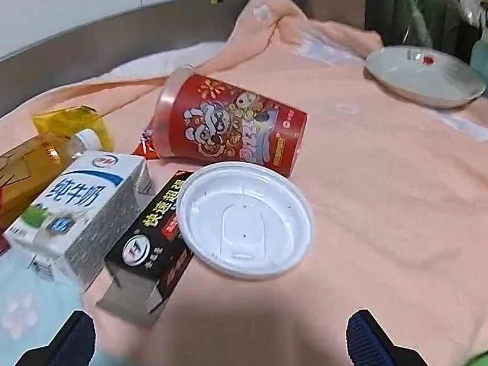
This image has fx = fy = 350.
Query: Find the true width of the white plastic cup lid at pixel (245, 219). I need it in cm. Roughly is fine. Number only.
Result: 9
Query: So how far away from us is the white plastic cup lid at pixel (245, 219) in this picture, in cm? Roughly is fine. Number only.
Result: 23
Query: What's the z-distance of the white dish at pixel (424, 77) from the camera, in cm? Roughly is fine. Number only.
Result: 42
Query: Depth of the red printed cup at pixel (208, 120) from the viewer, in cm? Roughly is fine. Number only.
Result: 27
